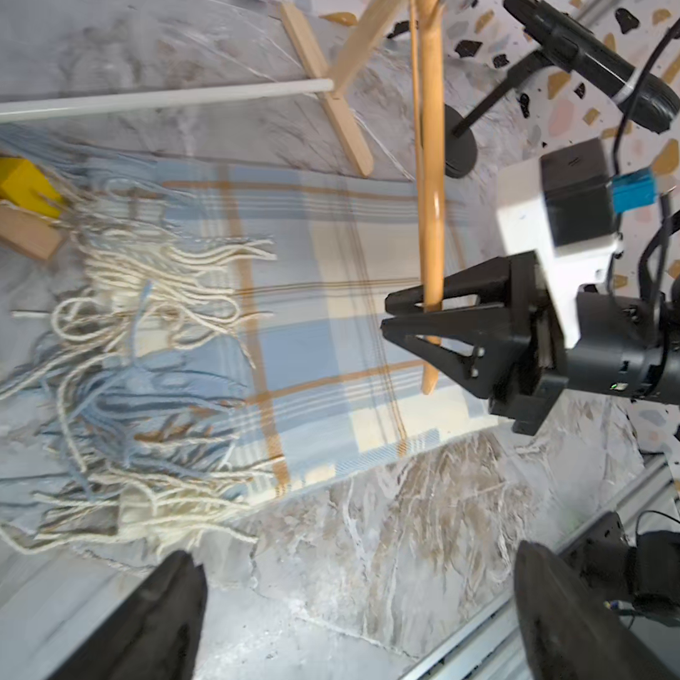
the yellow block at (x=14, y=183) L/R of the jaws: left
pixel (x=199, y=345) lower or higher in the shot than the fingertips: higher
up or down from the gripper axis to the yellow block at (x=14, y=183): up
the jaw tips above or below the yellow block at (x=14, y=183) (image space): below
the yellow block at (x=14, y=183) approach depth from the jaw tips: 0.259m
